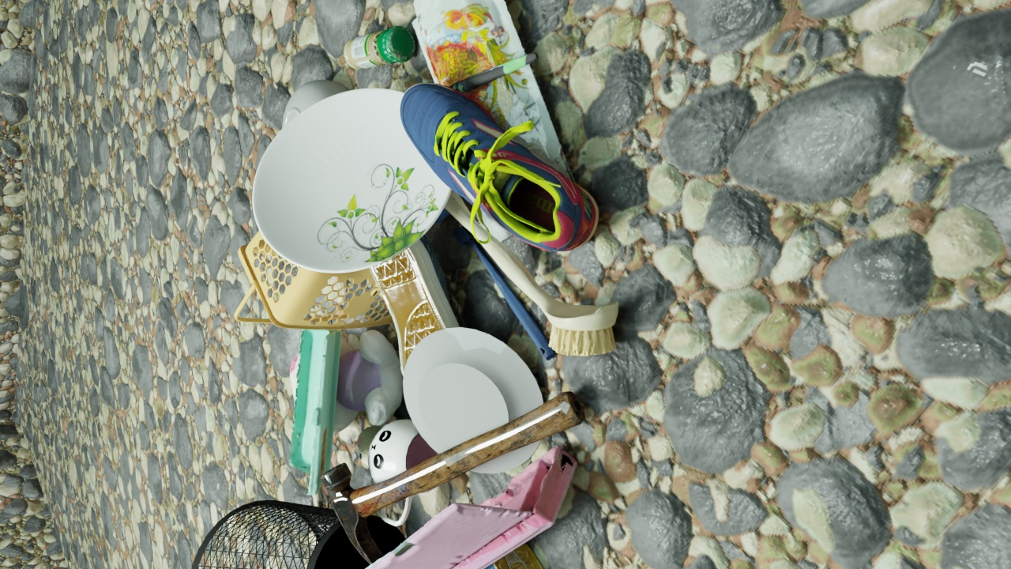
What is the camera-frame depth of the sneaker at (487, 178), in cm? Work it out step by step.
Edge pixels: (430, 84), (565, 251)
True span across the line of sight ≈ 20.1 cm
Apparent span = √((565 - 430)² + (251 - 84)²) = 215 px
Focal length ≈ 720 px
Depth = focal length · true span / apparent span = 720 · 20.1 / 215 = 67.3 cm
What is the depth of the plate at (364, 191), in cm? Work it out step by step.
Edge pixels: (258, 228), (417, 149)
True span across the line of sight ≈ 19.5 cm
Apparent span = √((417 - 258)² + (228 - 149)²) = 178 px
Depth = focal length · true span / apparent span = 720 · 19.5 / 178 = 78.9 cm
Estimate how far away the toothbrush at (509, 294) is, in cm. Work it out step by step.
Edge pixels: (459, 227), (554, 357)
True span across the line of sight ≈ 17.3 cm
Apparent span = √((554 - 459)² + (357 - 227)²) = 161 px
Depth = focal length · true span / apparent span = 720 · 17.3 / 161 = 77.4 cm
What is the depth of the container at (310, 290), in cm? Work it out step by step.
Edge pixels: (242, 299), (391, 322)
True span across the line of sight ≈ 18.3 cm
Apparent span = √((391 - 242)² + (322 - 299)²) = 151 px
Depth = focal length · true span / apparent span = 720 · 18.3 / 151 = 87.3 cm
